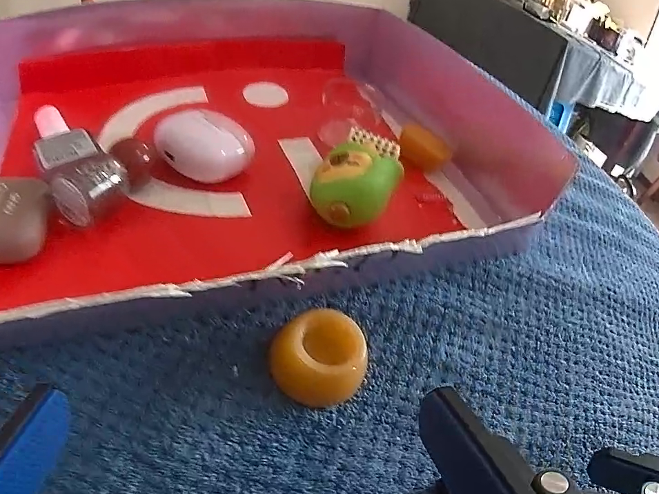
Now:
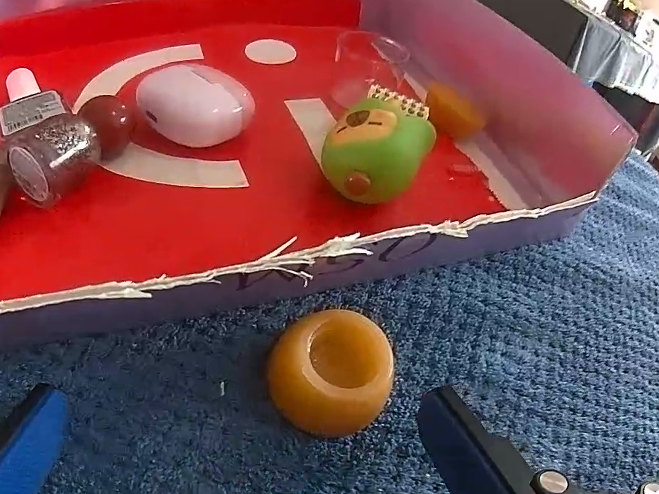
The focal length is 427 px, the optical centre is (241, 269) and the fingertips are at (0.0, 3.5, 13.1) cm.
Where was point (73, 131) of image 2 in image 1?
[108, 168]
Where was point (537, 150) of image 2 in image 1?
[497, 177]
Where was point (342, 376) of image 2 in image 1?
[328, 360]
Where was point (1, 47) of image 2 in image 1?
[25, 84]
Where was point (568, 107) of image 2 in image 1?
[524, 141]
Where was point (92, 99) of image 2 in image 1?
[119, 141]
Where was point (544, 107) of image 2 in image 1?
[503, 141]
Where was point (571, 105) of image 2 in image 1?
[526, 139]
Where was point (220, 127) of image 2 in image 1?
[227, 166]
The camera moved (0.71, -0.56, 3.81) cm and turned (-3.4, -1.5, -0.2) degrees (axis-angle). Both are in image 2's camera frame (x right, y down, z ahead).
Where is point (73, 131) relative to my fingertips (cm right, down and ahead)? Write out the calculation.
Match in image 1: (108, 168)
Lens distortion: too large to triangulate
Depth by eye ≈ 14.6 cm
Right of the camera ≈ -6.3 cm
Down from the camera ≈ -5.2 cm
Offset = (right, down, depth) - fingertips = (-6.3, -5.2, 14.6) - (0.0, 3.5, 13.1) = (-6.3, -8.7, 1.5) cm
Is that point where the fingertips would close? no
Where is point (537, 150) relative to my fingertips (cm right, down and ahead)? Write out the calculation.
Match in image 1: (497, 177)
Lens distortion: too large to triangulate
Depth by eye ≈ 18.3 cm
Right of the camera ≈ 15.9 cm
Down from the camera ≈ -6.4 cm
Offset = (right, down, depth) - fingertips = (15.9, -6.4, 18.3) - (0.0, 3.5, 13.1) = (15.9, -9.9, 5.2) cm
Is that point where the fingertips would close? no
